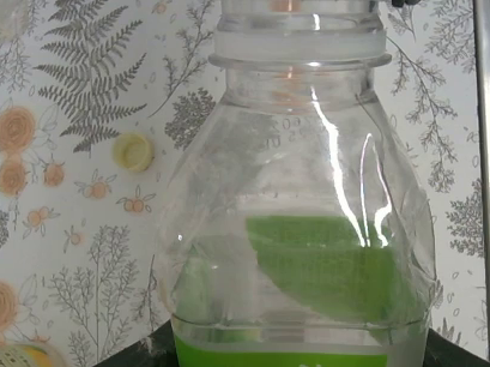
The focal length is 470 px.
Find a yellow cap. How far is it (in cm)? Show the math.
Pixel: (131, 152)
Edges: (132, 133), (132, 170)
Span in the image = 170 - 133 = 37 px
Real span ≈ 3.0 cm
Depth = focal length × real span / span in the image = 470 × 3.0 / 37 = 38.1 cm
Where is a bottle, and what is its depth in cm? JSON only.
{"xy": [296, 276], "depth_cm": 8.0}
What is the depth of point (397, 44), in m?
0.34
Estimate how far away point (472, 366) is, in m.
0.09
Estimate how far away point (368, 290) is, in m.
0.08
